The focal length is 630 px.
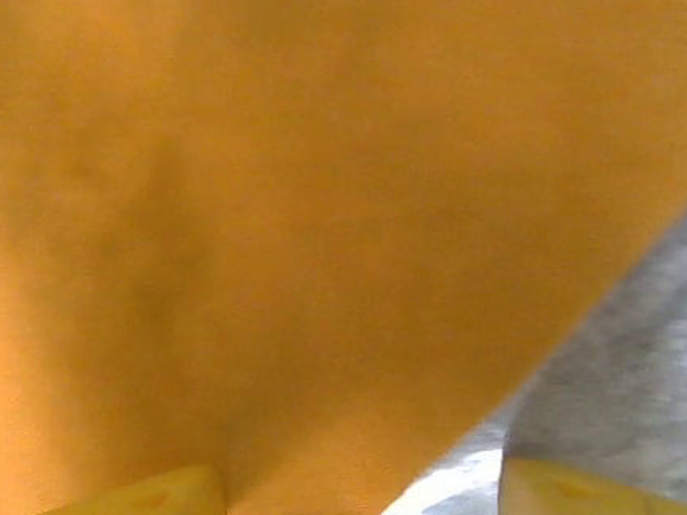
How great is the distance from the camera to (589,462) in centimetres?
9.1

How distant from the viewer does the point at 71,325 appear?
98mm

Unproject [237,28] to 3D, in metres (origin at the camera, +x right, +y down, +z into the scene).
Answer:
(-0.014, -0.029, 0.081)

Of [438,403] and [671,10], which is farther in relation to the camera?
[438,403]

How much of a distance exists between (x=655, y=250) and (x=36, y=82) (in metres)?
0.09

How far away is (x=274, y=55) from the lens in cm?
8.1

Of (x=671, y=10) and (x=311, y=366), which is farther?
(x=311, y=366)

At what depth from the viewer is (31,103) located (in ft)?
0.29

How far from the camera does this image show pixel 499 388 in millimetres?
89

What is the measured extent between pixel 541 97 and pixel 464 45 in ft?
0.04

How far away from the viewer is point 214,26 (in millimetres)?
81

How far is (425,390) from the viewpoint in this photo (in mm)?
91

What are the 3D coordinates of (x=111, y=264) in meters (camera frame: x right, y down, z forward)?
(-0.035, 0.001, 0.095)

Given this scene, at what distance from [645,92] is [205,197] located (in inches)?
2.32

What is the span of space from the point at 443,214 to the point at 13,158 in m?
0.06

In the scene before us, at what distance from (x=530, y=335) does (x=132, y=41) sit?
6.7 cm

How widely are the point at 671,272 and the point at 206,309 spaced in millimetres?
65

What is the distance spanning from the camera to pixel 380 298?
88 millimetres

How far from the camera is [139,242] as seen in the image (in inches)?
3.70

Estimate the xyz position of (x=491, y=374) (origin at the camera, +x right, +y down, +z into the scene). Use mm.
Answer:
(21, 17, 89)
